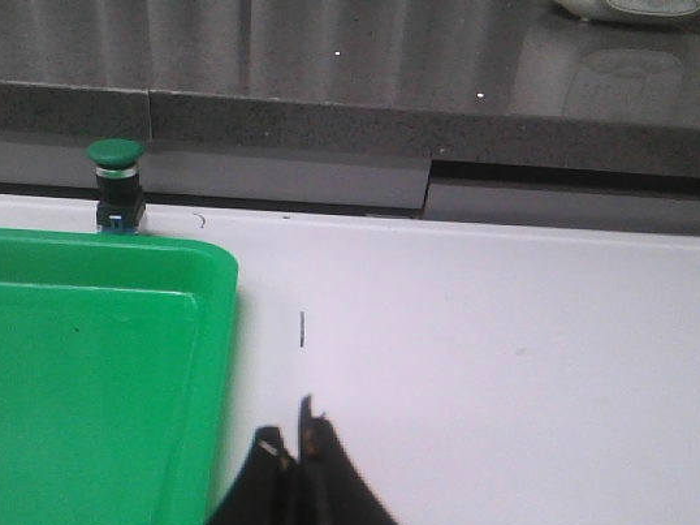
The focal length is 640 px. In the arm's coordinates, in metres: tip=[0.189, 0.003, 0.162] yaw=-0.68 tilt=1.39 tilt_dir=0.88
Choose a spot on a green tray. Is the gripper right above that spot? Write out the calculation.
Green tray: pixel (48, 365)
Spot straight below the gripper: below the picture
Error right in the picture ≈ -0.133 m
Error up in the picture ≈ 0.204 m
Picture right, in the arm's axes = (cos(yaw), sin(yaw)) = (cos(-0.68), sin(-0.68)) = (0.778, -0.629)
Picture up, in the arm's axes = (-sin(yaw), cos(yaw)) = (0.629, 0.778)
Move = error right * picture right + error up * picture up = -0.133 * (0.778, -0.629) + 0.204 * (0.629, 0.778) = (0.025, 0.242) m
Goal = tip + move = (0.189, 0.003) + (0.025, 0.242) = (0.214, 0.245) m
Length of the move = sqrt(0.025^2 + 0.242^2) = 0.243 m
Lined up (within 0.02 m)? 0.243 >= 0.02, so no
